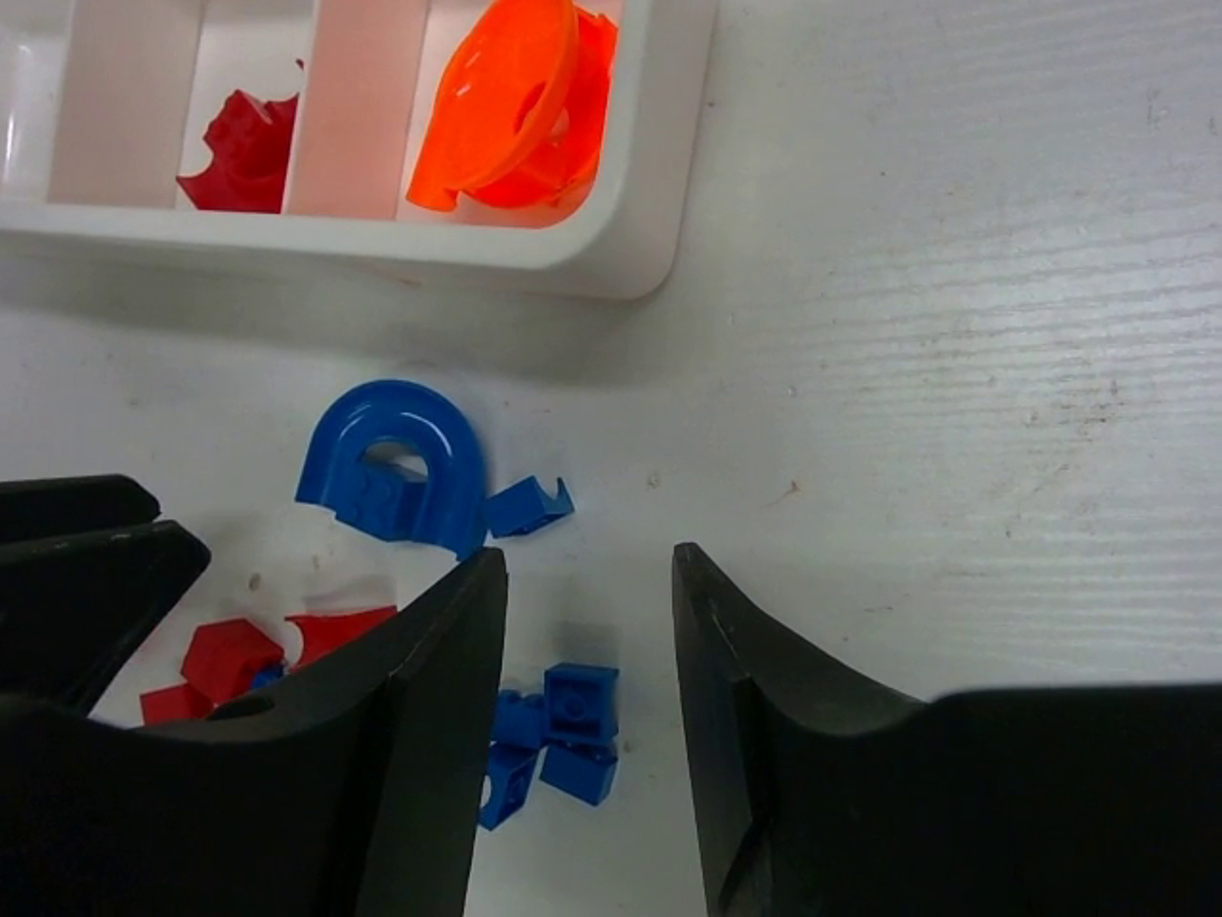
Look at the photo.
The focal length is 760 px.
Any idea how far the small blue brick at 579,772 is from the white three-compartment tray at 111,85 in cm? Digits only.
Answer:
22.7
From this vantage point, how far off is the white three-compartment tray in cm? Digits only.
Answer:
21.1
Could you tell me how long the small blue brick at 579,772 is in the real world in cm? Digits only.
Answer:
1.7
Find the true width of the small blue brick at 579,772. Use cm. Digits only.
Answer:
1.2
Find the distance between the small blue brick at 579,772 and the camera. Use cm. Digits only.
Answer:
17.7
